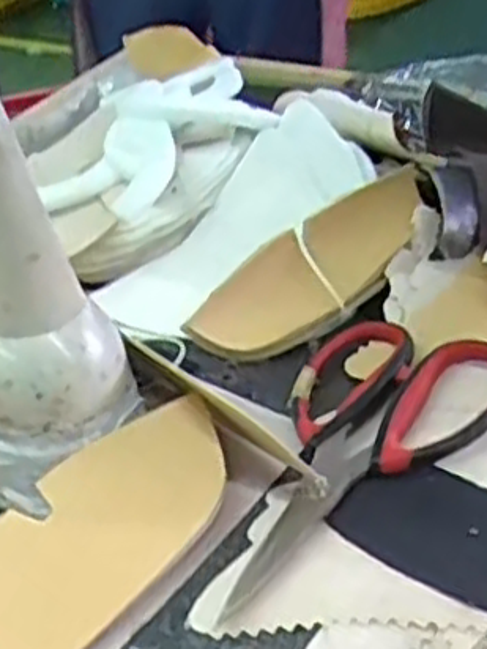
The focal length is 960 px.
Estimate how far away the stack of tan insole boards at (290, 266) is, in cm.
53.9
